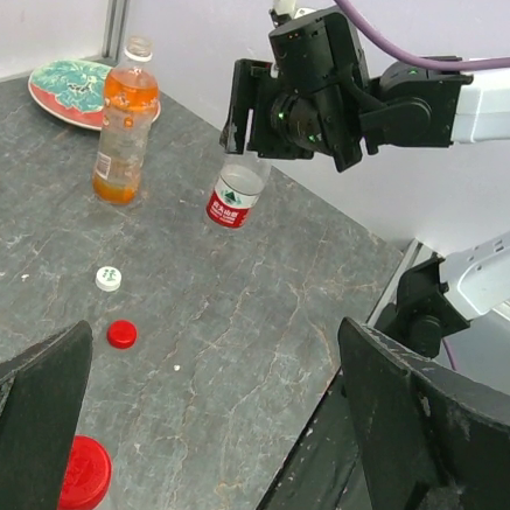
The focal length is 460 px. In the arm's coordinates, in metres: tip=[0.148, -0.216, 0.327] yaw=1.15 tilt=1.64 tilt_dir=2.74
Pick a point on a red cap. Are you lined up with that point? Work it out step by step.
Red cap: at (85, 488)
Going straight down, the gripper lands: below the image
Error right in the image ~ -0.029 m
Error up in the image ~ -0.022 m, after correcting for the viewing angle (in raw pixels, the point is above the landing spot)
Image right, in the arm's axes = (cos(yaw), sin(yaw)) = (cos(1.15), sin(1.15)) = (0.408, 0.913)
Image up, in the arm's axes = (-sin(yaw), cos(yaw)) = (-0.913, 0.408)
Move = error right * image right + error up * image up = -0.029 * (0.408, 0.913) + (-0.022) * (-0.913, 0.408) = (0.008, -0.035) m
Goal = tip + move = (0.148, -0.216) + (0.008, -0.035) = (0.156, -0.251) m
Length of the move = sqrt(0.008**2 + (-0.035)**2) = 0.036 m
Lined up (within 0.02 m)? 0.036 >= 0.02, so no
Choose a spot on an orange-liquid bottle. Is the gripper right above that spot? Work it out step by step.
Orange-liquid bottle: at (132, 89)
Going straight down, the gripper lands: below the image
Error right in the image ~ -0.062 m
Error up in the image ~ 0.425 m
Image right, in the arm's axes = (cos(yaw), sin(yaw)) = (cos(1.15), sin(1.15)) = (0.408, 0.913)
Image up, in the arm's axes = (-sin(yaw), cos(yaw)) = (-0.913, 0.408)
Move = error right * image right + error up * image up = -0.062 * (0.408, 0.913) + 0.425 * (-0.913, 0.408) = (-0.413, 0.117) m
Goal = tip + move = (0.148, -0.216) + (-0.413, 0.117) = (-0.265, -0.099) m
Length of the move = sqrt((-0.413)**2 + 0.117**2) = 0.429 m
Lined up (within 0.02 m)? 0.429 >= 0.02, so no
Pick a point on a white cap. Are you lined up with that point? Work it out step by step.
White cap: at (109, 279)
Going straight down, the gripper lands: below the image
Error right in the image ~ -0.043 m
Error up in the image ~ 0.284 m
Image right, in the arm's axes = (cos(yaw), sin(yaw)) = (cos(1.15), sin(1.15)) = (0.408, 0.913)
Image up, in the arm's axes = (-sin(yaw), cos(yaw)) = (-0.913, 0.408)
Move = error right * image right + error up * image up = -0.043 * (0.408, 0.913) + 0.284 * (-0.913, 0.408) = (-0.277, 0.077) m
Goal = tip + move = (0.148, -0.216) + (-0.277, 0.077) = (-0.129, -0.139) m
Length of the move = sqrt((-0.277)**2 + 0.077**2) = 0.288 m
Lined up (within 0.02 m)? 0.288 >= 0.02, so no
